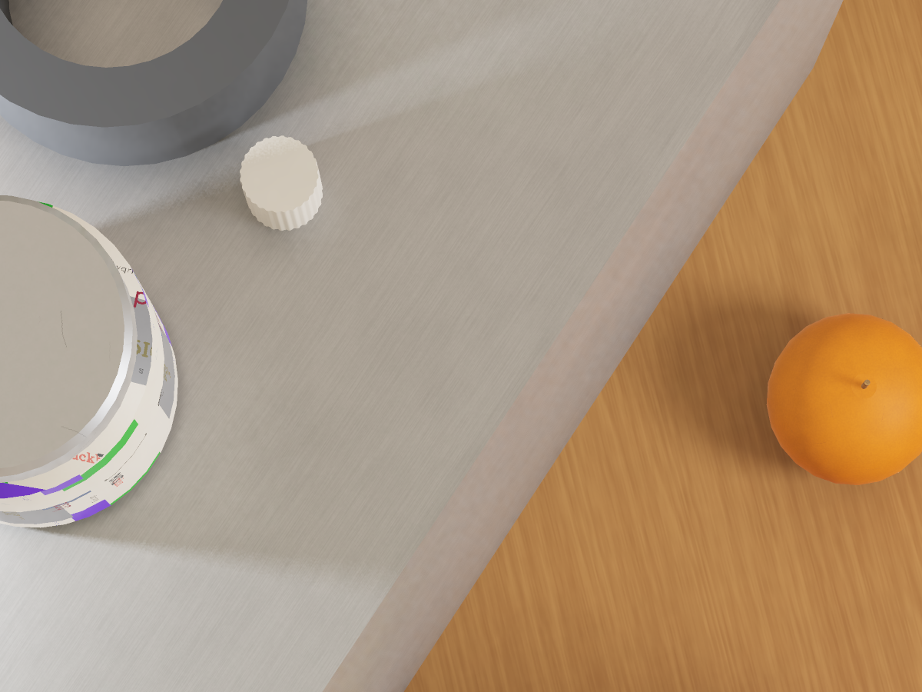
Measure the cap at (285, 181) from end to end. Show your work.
Real size ≈ 2.3 cm
Edge pixels: (244, 192), (319, 173)
Apparent size = √((319 − 244)² + (192 − 173)²) = 77 px
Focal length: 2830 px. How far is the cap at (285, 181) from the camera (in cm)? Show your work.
Depth = focal length × real size ÷ apparent size = 2830 × 2.3 ÷ 77 = 84.5 cm
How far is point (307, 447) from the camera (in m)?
0.863
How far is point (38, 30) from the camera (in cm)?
88.6
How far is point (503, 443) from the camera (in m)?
0.928
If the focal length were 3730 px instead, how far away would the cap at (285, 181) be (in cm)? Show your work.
Depth = focal length × real size ÷ apparent size = 3730 × 2.3 ÷ 77 = 111.4 cm
